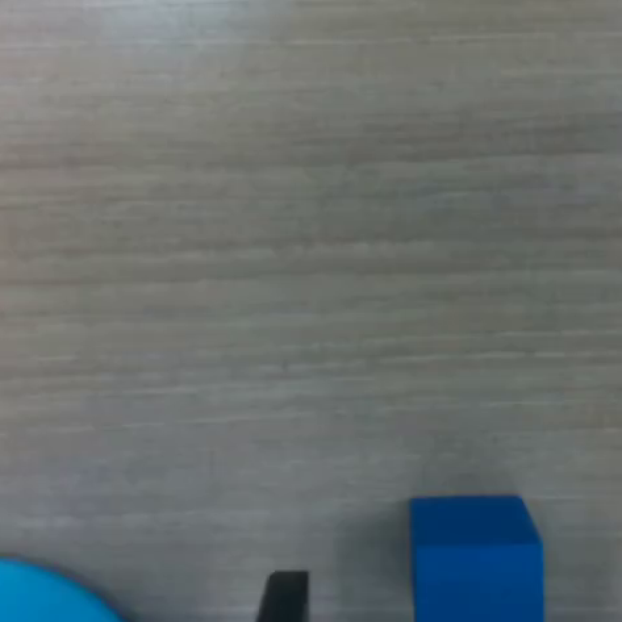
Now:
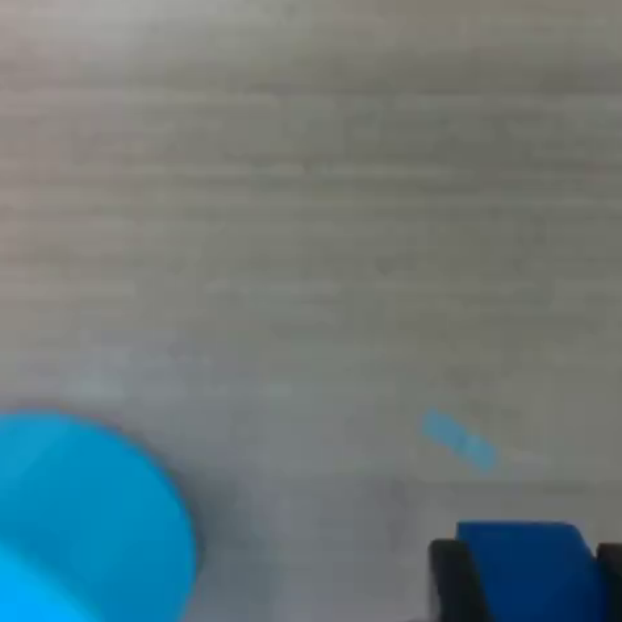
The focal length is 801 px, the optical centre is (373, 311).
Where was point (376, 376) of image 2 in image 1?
[371, 489]
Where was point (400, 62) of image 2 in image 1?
[379, 130]
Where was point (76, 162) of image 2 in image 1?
[10, 262]
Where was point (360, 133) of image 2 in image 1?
[338, 213]
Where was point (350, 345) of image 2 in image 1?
[339, 454]
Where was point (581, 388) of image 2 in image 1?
[613, 493]
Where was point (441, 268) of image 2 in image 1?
[439, 362]
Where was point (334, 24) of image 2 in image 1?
[300, 91]
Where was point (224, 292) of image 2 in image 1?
[188, 401]
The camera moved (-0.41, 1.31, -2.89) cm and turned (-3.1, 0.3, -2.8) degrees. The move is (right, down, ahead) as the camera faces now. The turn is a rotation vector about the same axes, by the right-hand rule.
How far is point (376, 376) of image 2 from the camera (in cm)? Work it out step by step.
Same point in image 1: (371, 489)
Lens distortion: small
With the camera's turn undone = (371, 489) rotated by (3.1, -0.3, 2.8) degrees = (359, 444)
Disparity in y = 444 - 376 = 68 px
Pixels from centre = 444 - 311 = 133 px
Depth = (focal length * move down - pixels from centre * move ahead) / disparity = (801 * 1.31 - 133 * (-2.89)) / 68 = (1049.31 - (-384.37)) / 68 = 1433.68 / 68 = 21.1 cm
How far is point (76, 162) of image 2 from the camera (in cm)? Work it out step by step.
Same point in image 1: (10, 262)
Lens distortion: small
With the camera's turn undone = (10, 262) rotated by (3.1, -0.3, 2.8) degrees = (7, 200)
Disparity in x = 7 - 76 = -69 px
Pixels from centre = 7 - 373 = -366 px
Depth = (focal length * move right - pixels from centre * move ahead) / disparity = (801 * (-0.41) - (-366) * (-2.89)) / (-69) = (-328.41 - 1057.74) / (-69) = -1386.15 / (-69) = 20.1 cm
